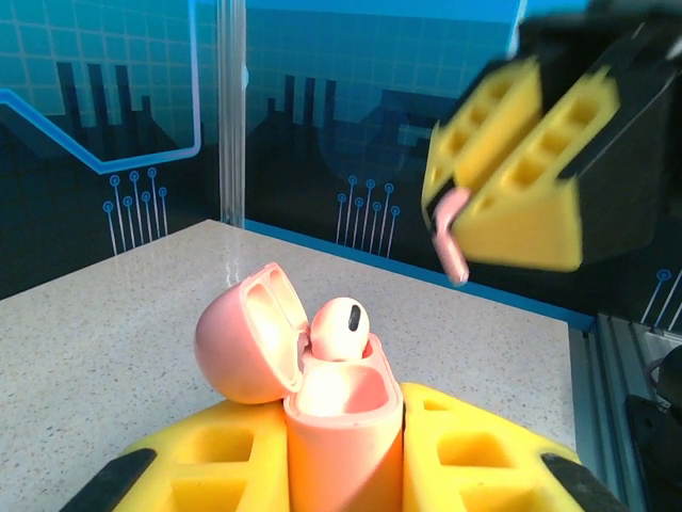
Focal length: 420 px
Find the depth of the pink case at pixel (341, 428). It's roughly 63 mm from the lens.
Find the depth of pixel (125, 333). It's roughly 509 mm from the lens.
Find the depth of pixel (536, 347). It's roughly 565 mm from the lens.
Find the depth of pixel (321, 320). It's roughly 101 mm from the lens.
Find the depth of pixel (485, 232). It's roughly 132 mm from the lens.
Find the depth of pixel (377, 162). It's roughly 750 mm from the lens.
